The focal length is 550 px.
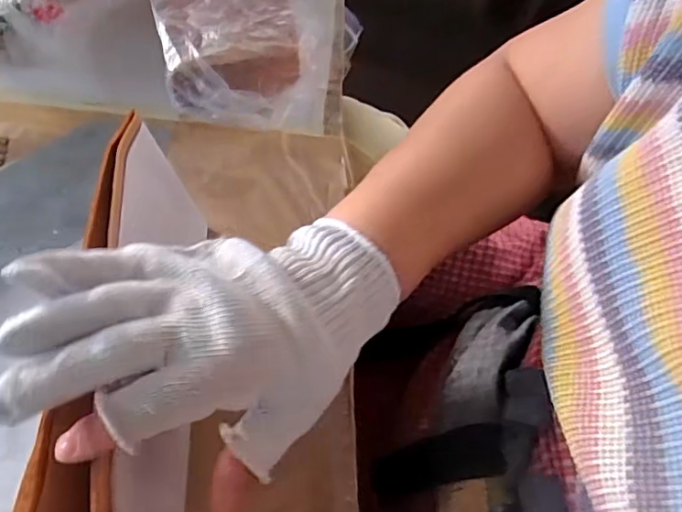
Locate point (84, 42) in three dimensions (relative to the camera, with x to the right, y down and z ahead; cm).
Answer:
(-24.0, -20.1, 47.6)

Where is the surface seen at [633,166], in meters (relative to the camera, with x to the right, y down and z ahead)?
(0.126, -0.041, 0.281)

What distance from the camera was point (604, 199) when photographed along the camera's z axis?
11.39 inches

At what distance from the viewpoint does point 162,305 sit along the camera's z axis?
231mm

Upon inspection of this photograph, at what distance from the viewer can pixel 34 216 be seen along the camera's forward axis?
0.393 m

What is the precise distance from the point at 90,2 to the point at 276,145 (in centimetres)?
22.9

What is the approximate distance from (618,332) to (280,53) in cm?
31.7

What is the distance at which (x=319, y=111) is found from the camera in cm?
52.2

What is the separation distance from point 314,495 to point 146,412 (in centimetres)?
18.6

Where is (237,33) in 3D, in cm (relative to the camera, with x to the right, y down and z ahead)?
(-8.8, -18.6, 45.0)

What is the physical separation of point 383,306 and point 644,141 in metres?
0.134

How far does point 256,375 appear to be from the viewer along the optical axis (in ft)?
0.761

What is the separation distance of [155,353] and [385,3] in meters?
1.635

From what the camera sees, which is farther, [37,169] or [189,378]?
[37,169]

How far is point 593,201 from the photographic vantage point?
11.51 inches

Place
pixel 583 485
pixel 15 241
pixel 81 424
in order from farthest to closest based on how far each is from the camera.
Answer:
pixel 15 241, pixel 583 485, pixel 81 424

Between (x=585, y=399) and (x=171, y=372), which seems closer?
(x=171, y=372)

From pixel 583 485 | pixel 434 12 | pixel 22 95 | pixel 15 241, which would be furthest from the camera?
pixel 434 12

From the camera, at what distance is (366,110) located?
0.571m

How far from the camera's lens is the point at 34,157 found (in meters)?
0.416

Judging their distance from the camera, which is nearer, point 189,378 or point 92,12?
point 189,378

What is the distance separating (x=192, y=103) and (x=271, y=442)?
0.316 metres

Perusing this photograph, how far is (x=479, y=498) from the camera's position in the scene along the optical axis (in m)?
0.347
